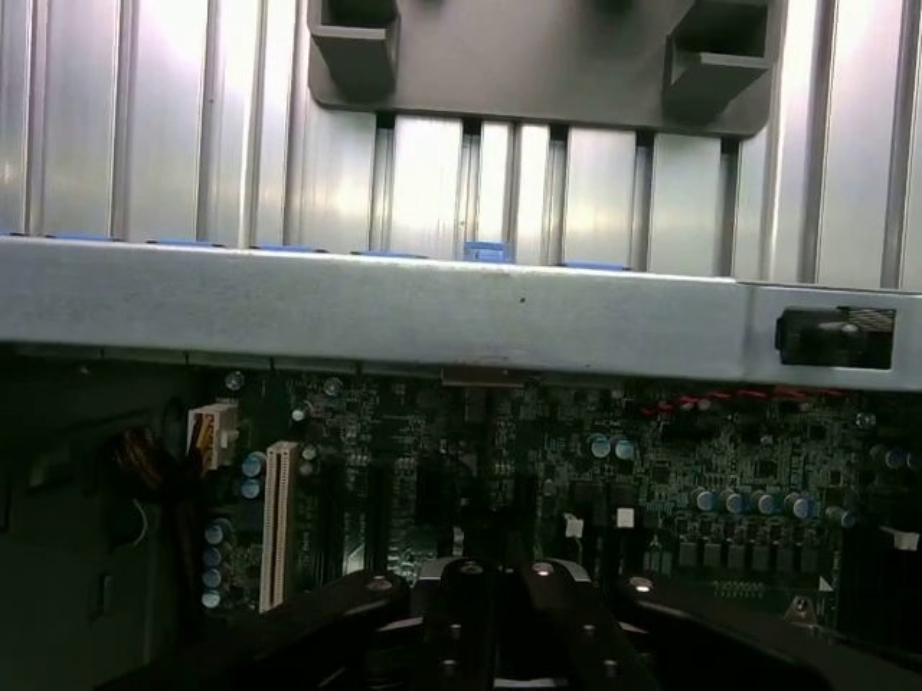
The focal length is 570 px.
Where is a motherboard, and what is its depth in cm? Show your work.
Location: (731, 490)
Opposite edges: (208, 494), (873, 505)
Apparent size = √((873 - 208)² + (505 - 494)²) = 665 px
Real size ≈ 28.7 cm
Distance from the camera = focal length · real size / apparent size = 570 · 28.7 / 665 = 24.6 cm
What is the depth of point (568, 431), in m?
0.242
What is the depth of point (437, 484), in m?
0.242
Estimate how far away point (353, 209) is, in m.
0.261
